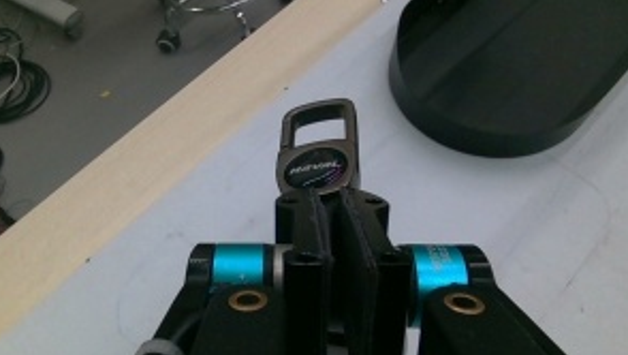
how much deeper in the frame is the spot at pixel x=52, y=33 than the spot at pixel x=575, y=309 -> 106.9 cm
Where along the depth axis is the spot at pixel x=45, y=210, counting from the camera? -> 35.1 cm
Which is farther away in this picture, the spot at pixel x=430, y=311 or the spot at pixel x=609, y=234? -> The spot at pixel x=609, y=234
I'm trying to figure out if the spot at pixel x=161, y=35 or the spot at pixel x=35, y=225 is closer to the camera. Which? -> The spot at pixel x=35, y=225
